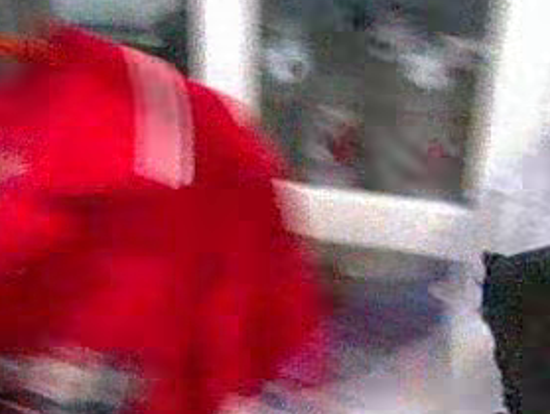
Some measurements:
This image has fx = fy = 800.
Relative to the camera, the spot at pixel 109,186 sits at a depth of 317 mm.
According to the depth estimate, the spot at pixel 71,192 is 314 mm from the camera.
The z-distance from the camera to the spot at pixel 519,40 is 804 mm.
